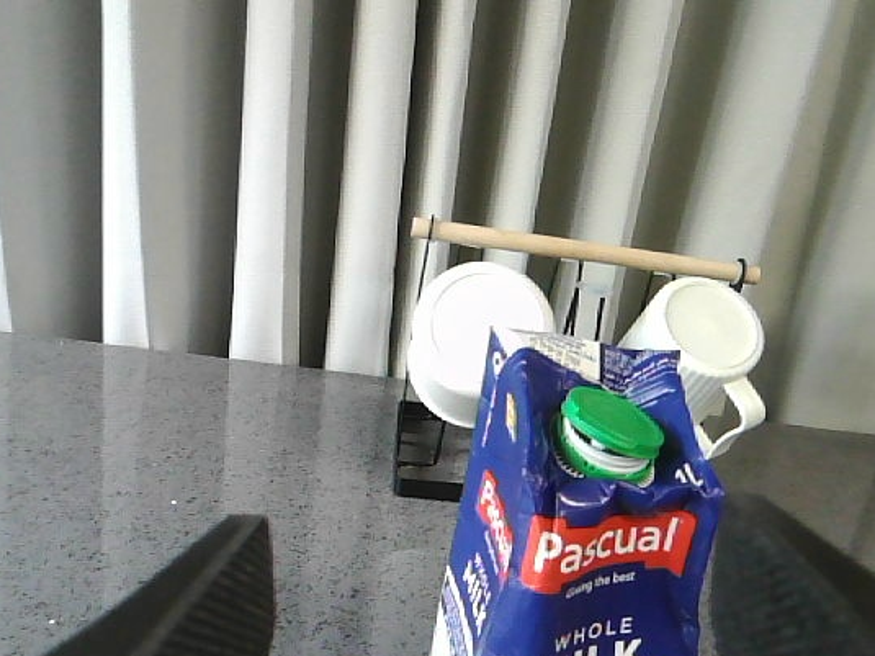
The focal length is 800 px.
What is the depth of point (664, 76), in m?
0.64
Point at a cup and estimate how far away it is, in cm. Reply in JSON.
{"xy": [699, 318], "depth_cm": 50.1}
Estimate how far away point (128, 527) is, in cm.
46.1
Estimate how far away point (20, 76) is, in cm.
62.8
